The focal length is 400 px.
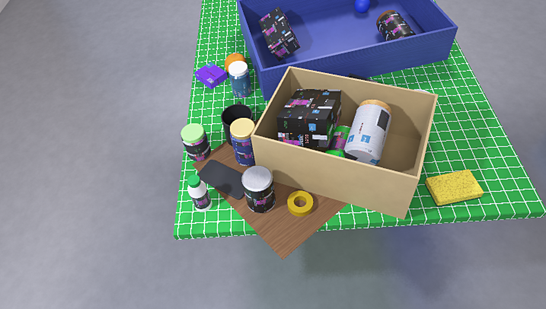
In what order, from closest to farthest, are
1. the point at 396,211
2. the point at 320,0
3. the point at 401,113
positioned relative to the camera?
the point at 396,211 < the point at 401,113 < the point at 320,0

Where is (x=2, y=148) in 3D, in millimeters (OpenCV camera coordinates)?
(-1608, -33, 2313)

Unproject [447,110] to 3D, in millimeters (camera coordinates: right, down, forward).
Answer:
(498, -125, 1173)

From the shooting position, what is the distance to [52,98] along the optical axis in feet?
8.385

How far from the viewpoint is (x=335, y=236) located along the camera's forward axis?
1828 mm

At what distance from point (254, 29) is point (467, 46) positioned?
1676 mm

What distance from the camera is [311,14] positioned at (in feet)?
4.958

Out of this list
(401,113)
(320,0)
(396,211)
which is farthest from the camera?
(320,0)

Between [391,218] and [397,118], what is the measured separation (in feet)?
0.895

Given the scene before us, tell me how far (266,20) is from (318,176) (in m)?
0.688

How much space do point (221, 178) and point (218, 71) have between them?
0.416 metres

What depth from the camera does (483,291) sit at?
64.57 inches

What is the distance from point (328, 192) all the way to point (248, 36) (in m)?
0.582

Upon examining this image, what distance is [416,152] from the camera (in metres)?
1.086

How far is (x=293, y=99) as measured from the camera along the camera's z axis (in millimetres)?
1044

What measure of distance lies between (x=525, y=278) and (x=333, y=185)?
3.893 ft

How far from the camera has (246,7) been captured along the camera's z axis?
142.3 cm

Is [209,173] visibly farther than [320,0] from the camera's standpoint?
No

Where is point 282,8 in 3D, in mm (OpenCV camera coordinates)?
(36, -532, 1464)

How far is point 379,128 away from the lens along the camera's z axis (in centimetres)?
96.2

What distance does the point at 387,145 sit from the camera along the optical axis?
1106 millimetres

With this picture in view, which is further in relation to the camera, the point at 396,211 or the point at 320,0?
the point at 320,0

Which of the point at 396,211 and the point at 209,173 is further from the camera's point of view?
the point at 209,173
